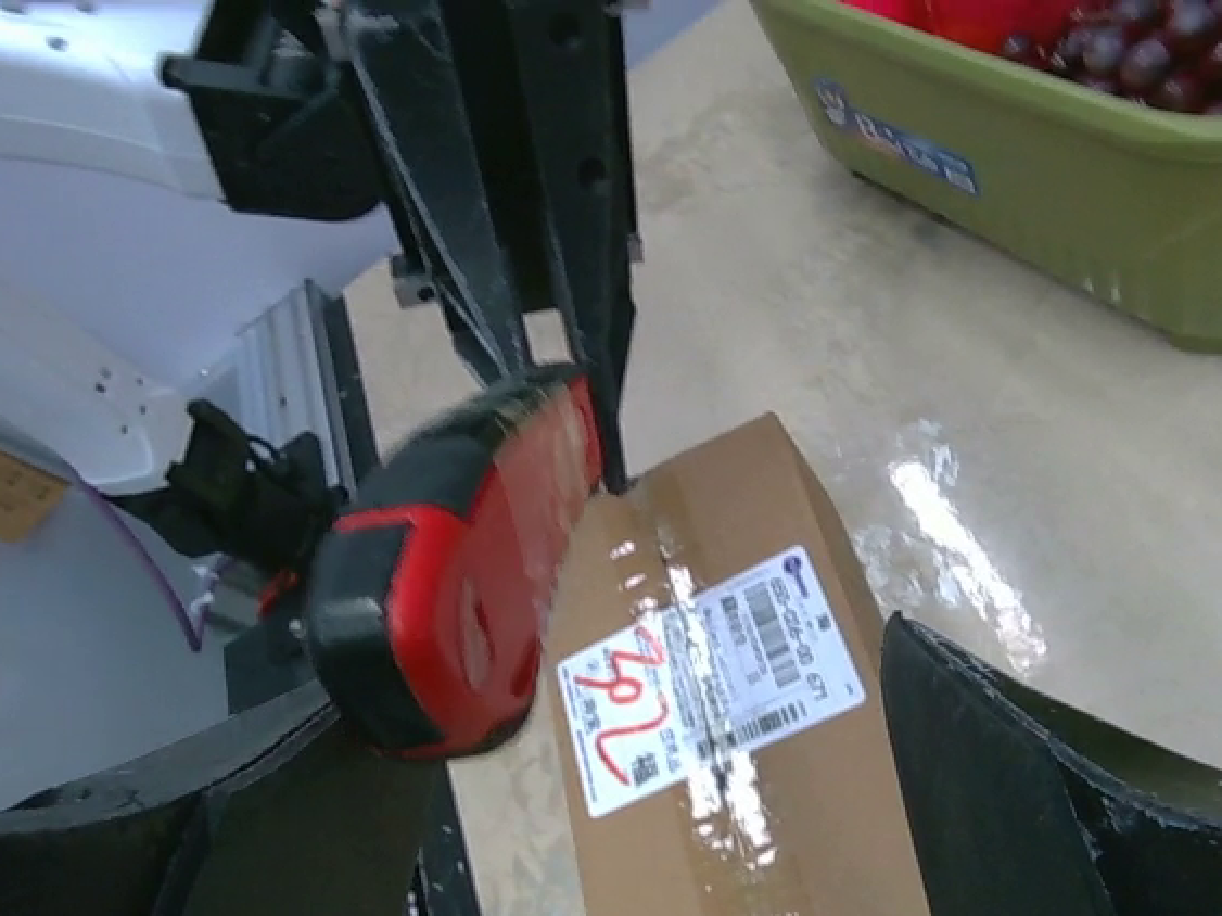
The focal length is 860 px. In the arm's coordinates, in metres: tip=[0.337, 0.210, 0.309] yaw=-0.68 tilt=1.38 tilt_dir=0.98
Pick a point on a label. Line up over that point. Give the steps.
Label: pixel (732, 671)
Spot straight below the gripper: (662, 636)
Gap right in the picture: about -0.065 m (as if seen from straight overhead; perspective puts the point's pixel right of the landing spot)
Gap up in the picture: about 0.064 m (as if seen from straight overhead; perspective puts the point's pixel below the landing spot)
Picture right, in the arm's axes = (cos(yaw), sin(yaw)) = (cos(-0.68), sin(-0.68)) = (0.778, -0.629)
Picture up, in the arm's axes = (-sin(yaw), cos(yaw)) = (0.629, 0.778)
Move = gap right * picture right + gap up * picture up = -0.065 * (0.778, -0.629) + 0.064 * (0.629, 0.778) = (-0.010, 0.091) m
Target = tip + move = (0.337, 0.210) + (-0.010, 0.091) = (0.327, 0.301) m
Distance to move = sqrt((-0.010)^2 + 0.091^2) = 0.092 m
Lined up already (within 0.02 m)? 0.092 >= 0.02, so no
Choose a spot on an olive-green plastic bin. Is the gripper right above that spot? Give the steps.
Olive-green plastic bin: pixel (1197, 222)
Spot straight below the gripper: (662, 636)
Gap right in the picture: about 0.146 m
Gap up in the picture: about 0.208 m
Picture right, in the arm's axes = (cos(yaw), sin(yaw)) = (cos(-0.68), sin(-0.68)) = (0.778, -0.629)
Picture up, in the arm's axes = (-sin(yaw), cos(yaw)) = (0.629, 0.778)
Move = gap right * picture right + gap up * picture up = 0.146 * (0.778, -0.629) + 0.208 * (0.629, 0.778) = (0.244, 0.070) m
Target = tip + move = (0.337, 0.210) + (0.244, 0.070) = (0.581, 0.280) m
Distance to move = sqrt(0.244^2 + 0.070^2) = 0.254 m
Lined up (within 0.02 m)? 0.254 >= 0.02, so no
